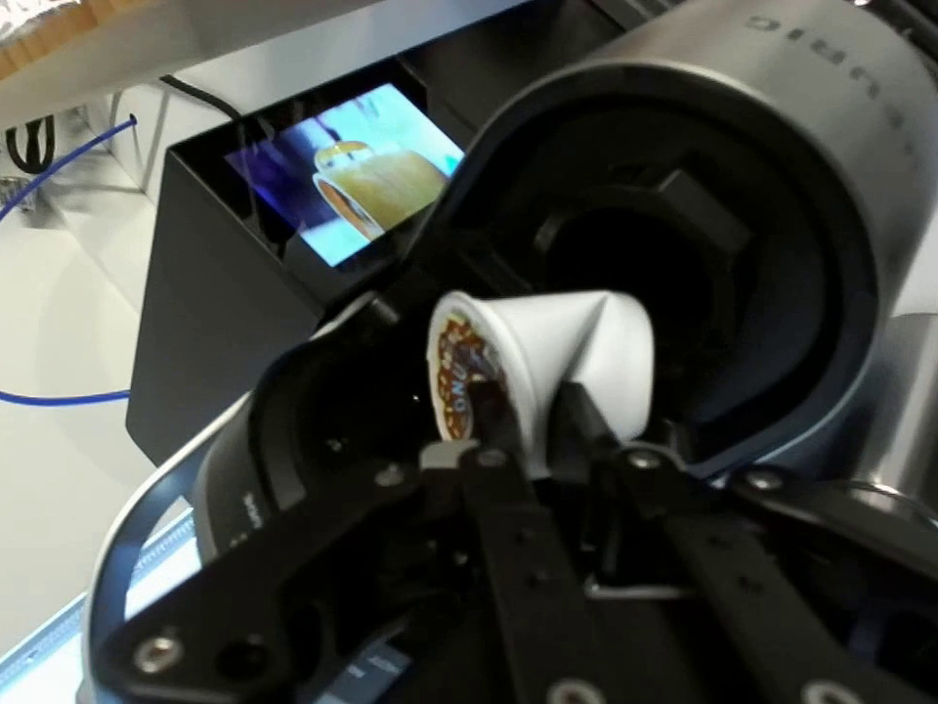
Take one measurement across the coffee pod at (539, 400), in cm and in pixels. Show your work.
Real size ≈ 4.3 cm
Opposite edges: (539, 297), (540, 477)
Apparent size = √((540 - 539)² + (477 - 297)²) = 180 px
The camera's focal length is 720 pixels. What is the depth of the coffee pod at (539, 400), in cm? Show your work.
Distance from the camera = focal length × real size / apparent size = 720 × 4.3 / 180 = 17.2 cm
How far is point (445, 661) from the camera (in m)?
0.085
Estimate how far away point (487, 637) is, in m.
0.086
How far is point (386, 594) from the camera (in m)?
0.123
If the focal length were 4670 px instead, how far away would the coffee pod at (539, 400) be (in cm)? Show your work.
Distance from the camera = focal length × real size / apparent size = 4670 × 4.3 / 180 = 111.6 cm
